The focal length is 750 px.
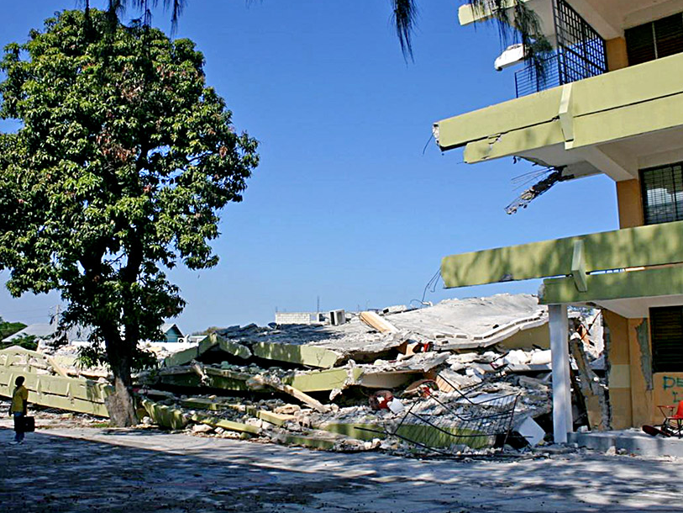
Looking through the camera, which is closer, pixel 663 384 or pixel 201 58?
pixel 663 384

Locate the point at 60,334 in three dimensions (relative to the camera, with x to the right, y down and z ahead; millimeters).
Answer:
(-7993, 2217, 21667)

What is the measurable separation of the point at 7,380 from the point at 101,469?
1721 centimetres

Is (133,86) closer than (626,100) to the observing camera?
No

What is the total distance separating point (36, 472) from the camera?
1233 cm

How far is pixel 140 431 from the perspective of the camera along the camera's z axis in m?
20.7

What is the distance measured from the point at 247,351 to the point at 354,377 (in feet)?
15.4

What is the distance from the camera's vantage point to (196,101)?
20168 millimetres

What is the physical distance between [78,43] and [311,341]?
10733mm

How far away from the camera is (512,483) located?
425 inches

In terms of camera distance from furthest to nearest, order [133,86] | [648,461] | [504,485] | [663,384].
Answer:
[133,86] > [663,384] > [648,461] > [504,485]

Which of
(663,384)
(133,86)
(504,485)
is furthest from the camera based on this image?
(133,86)

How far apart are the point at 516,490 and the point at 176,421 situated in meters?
12.6

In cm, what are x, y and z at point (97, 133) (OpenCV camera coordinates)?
(-623, -314, 1939)

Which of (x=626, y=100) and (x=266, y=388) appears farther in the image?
(x=266, y=388)

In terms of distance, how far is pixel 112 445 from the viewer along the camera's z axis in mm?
16939

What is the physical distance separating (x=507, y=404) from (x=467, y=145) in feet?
19.2

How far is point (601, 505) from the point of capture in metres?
8.67

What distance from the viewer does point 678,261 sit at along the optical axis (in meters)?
13.0

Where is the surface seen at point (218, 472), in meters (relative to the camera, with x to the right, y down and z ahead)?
(-2.03, 3.55, 12.42)

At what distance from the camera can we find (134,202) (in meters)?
18.8

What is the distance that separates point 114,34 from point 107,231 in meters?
13.4

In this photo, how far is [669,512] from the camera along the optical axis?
26.5 feet
